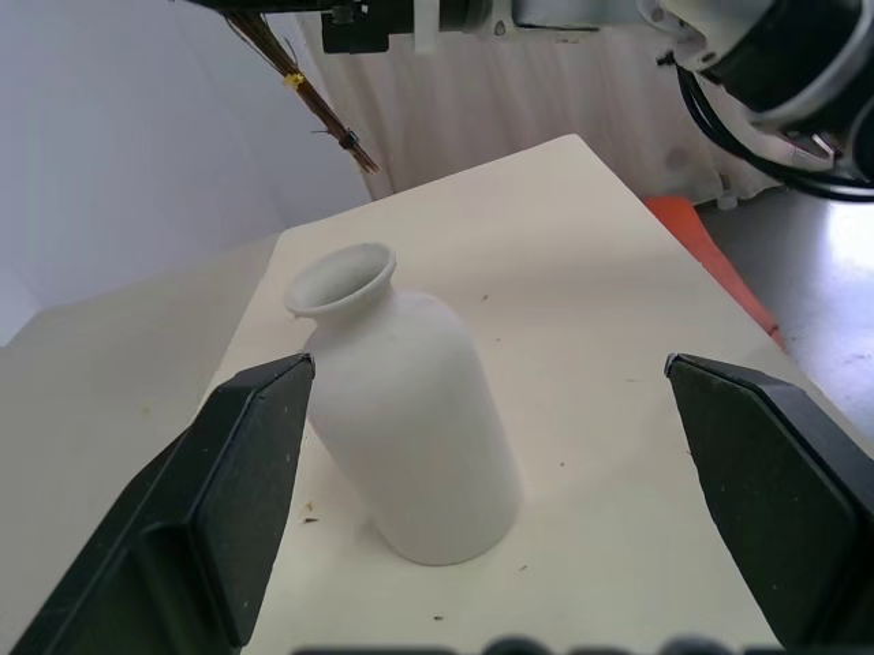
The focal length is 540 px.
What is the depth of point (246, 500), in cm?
7.1
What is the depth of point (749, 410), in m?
0.08
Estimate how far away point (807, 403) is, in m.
0.07
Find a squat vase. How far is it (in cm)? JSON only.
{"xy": [409, 423], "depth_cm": 19.9}
